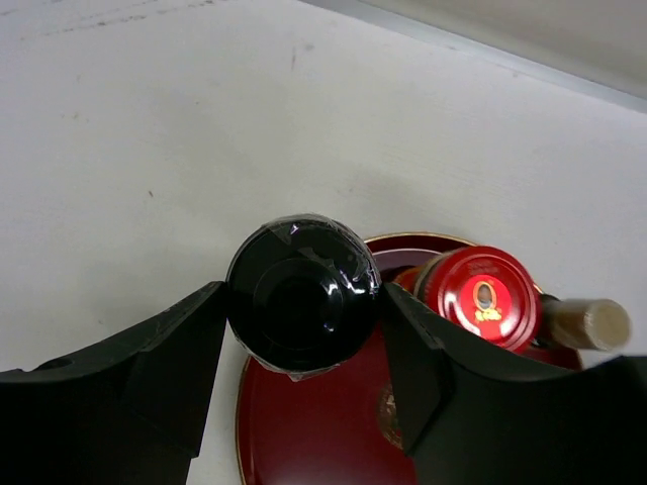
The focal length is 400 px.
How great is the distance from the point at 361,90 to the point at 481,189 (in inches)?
5.89

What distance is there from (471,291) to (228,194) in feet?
0.720

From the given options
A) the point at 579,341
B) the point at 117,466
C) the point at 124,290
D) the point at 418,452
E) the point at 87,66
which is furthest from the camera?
the point at 87,66

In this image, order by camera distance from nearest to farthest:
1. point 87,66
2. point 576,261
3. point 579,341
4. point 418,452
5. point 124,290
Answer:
point 418,452
point 579,341
point 124,290
point 87,66
point 576,261

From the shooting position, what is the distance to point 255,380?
319mm

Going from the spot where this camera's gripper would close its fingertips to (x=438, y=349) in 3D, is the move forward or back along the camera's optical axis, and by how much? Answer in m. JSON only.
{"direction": "back", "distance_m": 0.065}

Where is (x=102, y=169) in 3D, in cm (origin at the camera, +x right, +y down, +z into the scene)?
(-18.3, -6.8, 33.5)

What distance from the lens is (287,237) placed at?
137mm

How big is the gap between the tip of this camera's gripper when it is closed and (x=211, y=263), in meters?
0.204

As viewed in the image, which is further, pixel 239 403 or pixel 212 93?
pixel 212 93

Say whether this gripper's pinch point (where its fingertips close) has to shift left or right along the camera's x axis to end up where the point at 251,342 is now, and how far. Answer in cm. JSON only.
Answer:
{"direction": "left", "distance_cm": 1.8}

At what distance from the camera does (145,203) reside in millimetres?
336

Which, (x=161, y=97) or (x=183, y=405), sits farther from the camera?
(x=161, y=97)

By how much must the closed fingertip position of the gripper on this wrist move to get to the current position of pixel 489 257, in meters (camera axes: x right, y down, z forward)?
(0.102, -0.012, 0.071)

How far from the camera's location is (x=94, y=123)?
1.114 feet

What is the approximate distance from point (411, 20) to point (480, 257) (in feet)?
0.962

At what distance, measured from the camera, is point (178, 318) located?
4.11 inches

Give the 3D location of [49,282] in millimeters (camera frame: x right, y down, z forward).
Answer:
(-217, 28, 317)

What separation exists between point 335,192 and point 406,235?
0.076 m

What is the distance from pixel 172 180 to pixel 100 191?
0.196 ft

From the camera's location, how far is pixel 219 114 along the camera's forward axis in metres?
0.355

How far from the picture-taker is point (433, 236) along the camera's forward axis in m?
0.338

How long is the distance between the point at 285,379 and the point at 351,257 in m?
0.222

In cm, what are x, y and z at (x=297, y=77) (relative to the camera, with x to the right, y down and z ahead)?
(-1.7, -16.1, 36.9)

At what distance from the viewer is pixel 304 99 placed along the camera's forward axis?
36.7 cm

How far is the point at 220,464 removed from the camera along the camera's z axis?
1.035 feet

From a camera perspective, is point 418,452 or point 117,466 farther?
point 418,452
